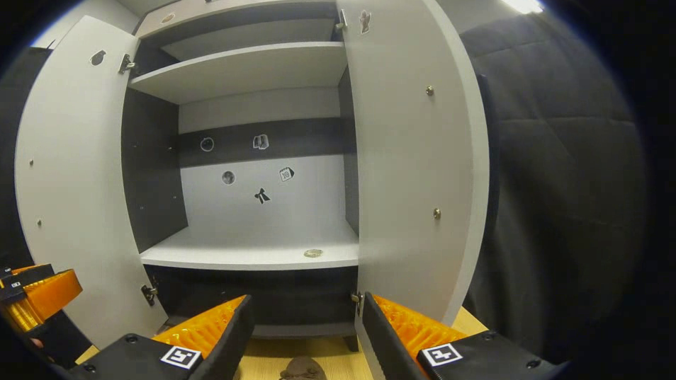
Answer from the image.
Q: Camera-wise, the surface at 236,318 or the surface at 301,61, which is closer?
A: surface at 236,318
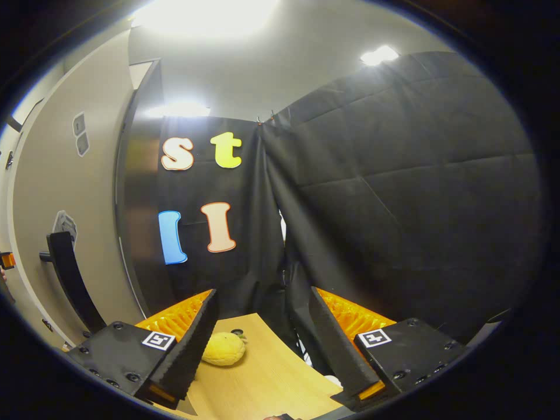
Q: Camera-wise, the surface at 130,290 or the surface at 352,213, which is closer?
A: surface at 130,290
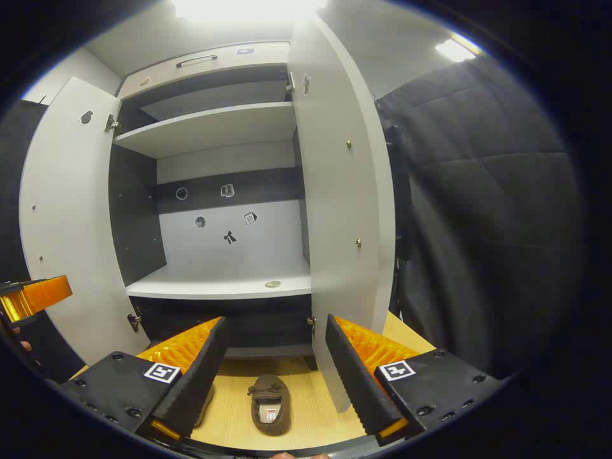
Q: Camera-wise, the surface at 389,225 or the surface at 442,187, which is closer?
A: surface at 389,225
